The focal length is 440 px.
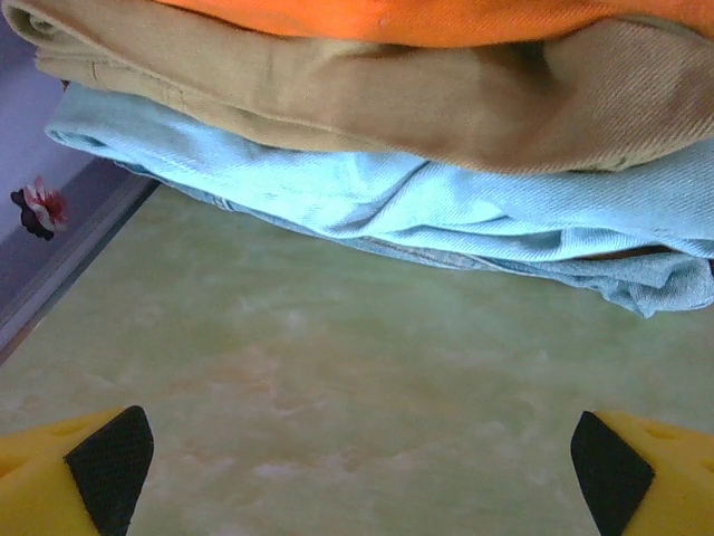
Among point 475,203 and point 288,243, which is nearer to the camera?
point 475,203

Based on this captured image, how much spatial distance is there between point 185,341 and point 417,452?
0.12 meters

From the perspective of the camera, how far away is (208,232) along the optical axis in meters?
0.27

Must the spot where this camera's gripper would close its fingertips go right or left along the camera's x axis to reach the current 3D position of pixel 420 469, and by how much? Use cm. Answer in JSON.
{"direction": "right", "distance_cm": 2.3}

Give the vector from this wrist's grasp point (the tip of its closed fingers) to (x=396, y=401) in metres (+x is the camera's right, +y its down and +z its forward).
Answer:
(0.016, 0.026, 0.089)

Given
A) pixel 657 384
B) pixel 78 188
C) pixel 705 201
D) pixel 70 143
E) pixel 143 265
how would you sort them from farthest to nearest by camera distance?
pixel 78 188, pixel 143 265, pixel 70 143, pixel 657 384, pixel 705 201

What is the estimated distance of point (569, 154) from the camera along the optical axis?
5.38 inches

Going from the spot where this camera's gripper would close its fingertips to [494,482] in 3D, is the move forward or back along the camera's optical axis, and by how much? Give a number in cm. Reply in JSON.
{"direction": "forward", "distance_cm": 6.4}

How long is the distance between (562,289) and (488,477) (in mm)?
104

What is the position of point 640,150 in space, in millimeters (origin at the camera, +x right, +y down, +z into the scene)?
(79, -33, 121)

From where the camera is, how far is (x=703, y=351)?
0.627 ft

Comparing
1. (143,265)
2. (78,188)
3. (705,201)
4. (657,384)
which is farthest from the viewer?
(78,188)

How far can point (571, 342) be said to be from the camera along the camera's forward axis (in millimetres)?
198

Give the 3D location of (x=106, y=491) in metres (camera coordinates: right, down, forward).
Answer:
(-0.049, 0.043, 0.084)

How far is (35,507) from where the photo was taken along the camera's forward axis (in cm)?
6.7

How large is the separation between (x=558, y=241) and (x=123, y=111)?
205 millimetres

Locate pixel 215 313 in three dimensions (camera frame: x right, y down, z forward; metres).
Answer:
(-0.072, 0.023, 0.222)

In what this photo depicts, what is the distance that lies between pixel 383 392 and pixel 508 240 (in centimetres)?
8.6

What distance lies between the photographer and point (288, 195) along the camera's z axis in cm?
20.3

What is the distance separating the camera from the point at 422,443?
171 millimetres

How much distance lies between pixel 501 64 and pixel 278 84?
83 millimetres

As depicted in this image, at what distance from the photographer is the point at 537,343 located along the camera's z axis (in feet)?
0.65

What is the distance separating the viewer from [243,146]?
0.633 ft

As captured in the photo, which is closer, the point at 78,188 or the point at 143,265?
the point at 143,265

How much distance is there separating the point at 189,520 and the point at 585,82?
19.7cm

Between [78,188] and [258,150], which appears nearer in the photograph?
[258,150]

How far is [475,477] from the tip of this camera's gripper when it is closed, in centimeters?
9.2
